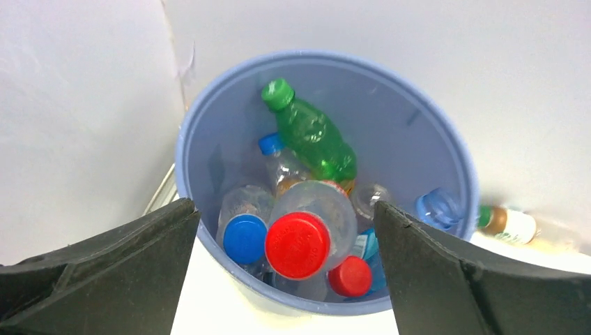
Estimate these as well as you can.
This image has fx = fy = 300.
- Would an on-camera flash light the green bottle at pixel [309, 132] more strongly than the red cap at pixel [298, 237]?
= no
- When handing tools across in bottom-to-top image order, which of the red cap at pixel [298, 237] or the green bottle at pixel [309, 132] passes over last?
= the green bottle
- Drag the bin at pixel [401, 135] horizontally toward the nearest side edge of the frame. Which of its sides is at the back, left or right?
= left
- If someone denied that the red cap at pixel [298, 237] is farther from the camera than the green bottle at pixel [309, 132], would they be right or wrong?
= right
